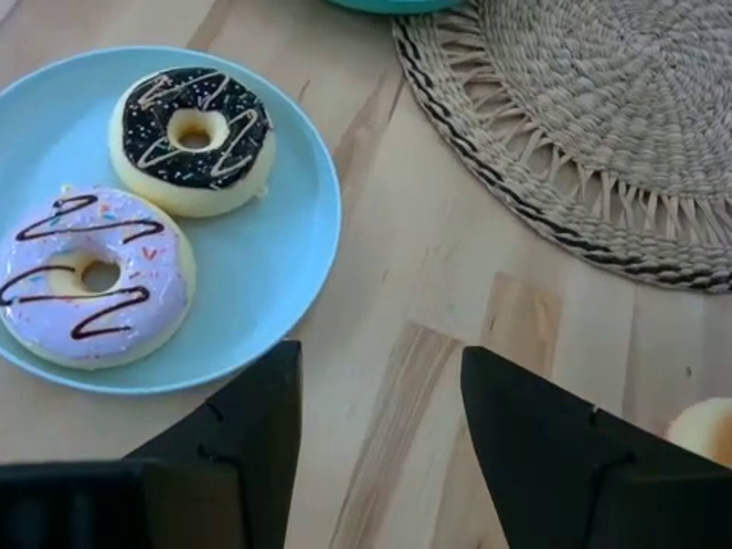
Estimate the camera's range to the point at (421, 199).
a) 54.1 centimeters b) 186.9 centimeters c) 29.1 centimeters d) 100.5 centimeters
c) 29.1 centimeters

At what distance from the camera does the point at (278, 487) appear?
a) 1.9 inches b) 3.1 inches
b) 3.1 inches

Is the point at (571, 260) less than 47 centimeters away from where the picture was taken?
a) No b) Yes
b) Yes

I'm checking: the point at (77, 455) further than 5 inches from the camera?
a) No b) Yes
b) Yes

